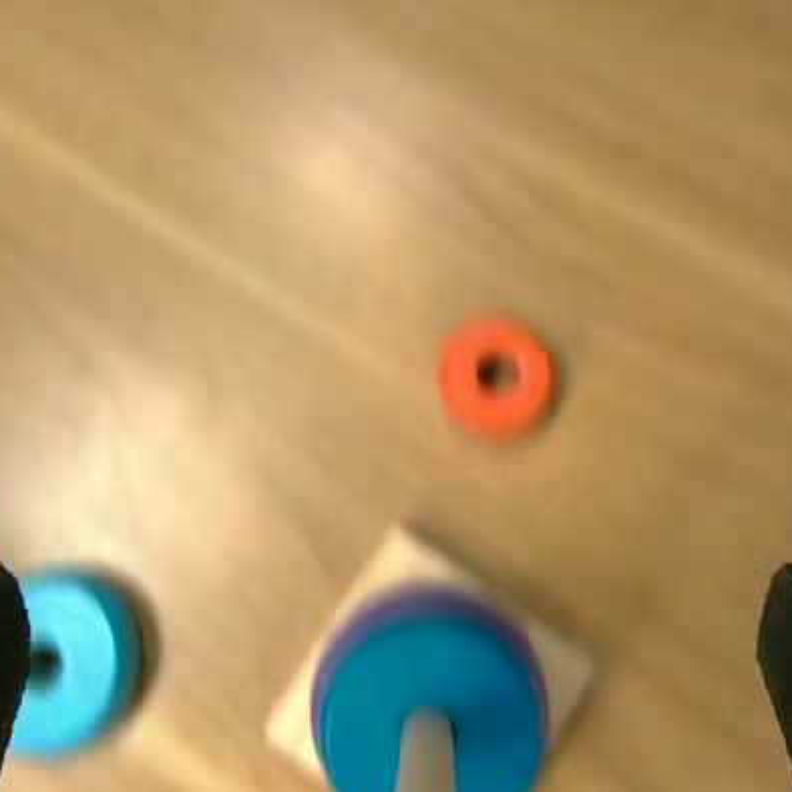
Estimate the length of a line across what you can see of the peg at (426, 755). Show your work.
Actual size ≈ 1.4 cm
Opposite edges: (401, 755), (453, 755)
Size in pixels = 453 − 401 = 52 px
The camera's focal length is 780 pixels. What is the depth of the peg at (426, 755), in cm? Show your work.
Depth = focal length × actual size / size in pixels = 780 × 1.4 / 52 = 21.0 cm
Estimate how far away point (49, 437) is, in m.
0.310
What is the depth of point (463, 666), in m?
0.229
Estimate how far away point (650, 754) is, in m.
0.275
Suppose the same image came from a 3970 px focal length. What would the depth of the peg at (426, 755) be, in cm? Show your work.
Depth = focal length × actual size / size in pixels = 3970 × 1.4 / 52 = 106.9 cm
